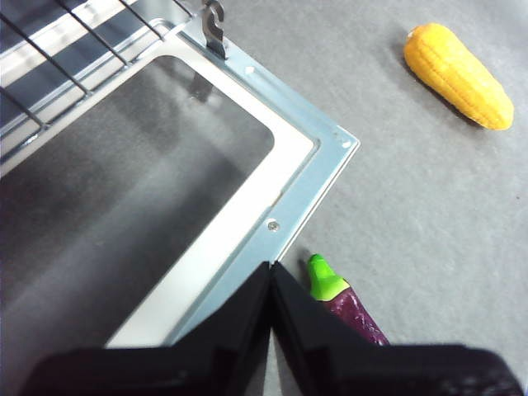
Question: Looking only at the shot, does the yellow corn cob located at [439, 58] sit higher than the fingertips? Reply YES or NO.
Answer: YES

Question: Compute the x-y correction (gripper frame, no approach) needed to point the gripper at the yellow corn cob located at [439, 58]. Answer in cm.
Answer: Right: 15.6cm, up: 7.1cm

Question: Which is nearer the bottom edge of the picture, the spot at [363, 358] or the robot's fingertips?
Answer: The spot at [363, 358]

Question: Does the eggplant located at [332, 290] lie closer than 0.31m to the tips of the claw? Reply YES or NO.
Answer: YES

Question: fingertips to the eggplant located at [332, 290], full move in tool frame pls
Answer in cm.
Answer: Right: 4.2cm, down: 7.7cm, forward: 11.2cm

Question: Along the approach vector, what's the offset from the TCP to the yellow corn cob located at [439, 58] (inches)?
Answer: Roughly 10.6in

